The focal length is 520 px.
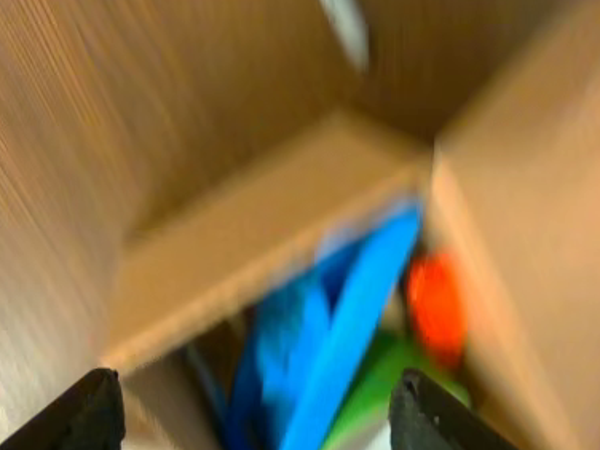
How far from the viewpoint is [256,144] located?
26.2cm

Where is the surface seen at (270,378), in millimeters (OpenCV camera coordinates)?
(-14, 70, 239)

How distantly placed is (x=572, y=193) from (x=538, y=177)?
0.099 ft

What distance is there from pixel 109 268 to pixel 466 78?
212mm

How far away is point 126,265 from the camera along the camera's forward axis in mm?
246

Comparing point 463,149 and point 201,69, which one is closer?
point 463,149

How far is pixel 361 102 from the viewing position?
267 millimetres

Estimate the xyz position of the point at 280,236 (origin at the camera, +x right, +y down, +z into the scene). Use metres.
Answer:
(-0.008, 0.004, 0.187)

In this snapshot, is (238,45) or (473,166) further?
(238,45)

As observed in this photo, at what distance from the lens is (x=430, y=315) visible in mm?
242

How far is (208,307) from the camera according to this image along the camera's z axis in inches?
6.83

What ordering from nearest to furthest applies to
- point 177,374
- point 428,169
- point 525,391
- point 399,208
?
point 428,169
point 399,208
point 525,391
point 177,374

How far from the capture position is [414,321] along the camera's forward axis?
0.252 metres

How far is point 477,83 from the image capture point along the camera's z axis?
0.279m

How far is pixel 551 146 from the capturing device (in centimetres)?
21.8

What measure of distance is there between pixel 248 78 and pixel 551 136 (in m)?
0.136

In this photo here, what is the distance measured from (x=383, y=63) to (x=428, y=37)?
26 mm

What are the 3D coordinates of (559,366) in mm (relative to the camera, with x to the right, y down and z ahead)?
(114, 62, 237)

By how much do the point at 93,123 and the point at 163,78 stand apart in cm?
4.0

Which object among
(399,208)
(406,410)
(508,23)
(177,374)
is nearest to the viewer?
(406,410)

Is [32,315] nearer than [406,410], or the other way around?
[406,410]

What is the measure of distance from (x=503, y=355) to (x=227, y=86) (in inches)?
6.75

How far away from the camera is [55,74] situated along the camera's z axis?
22.8cm
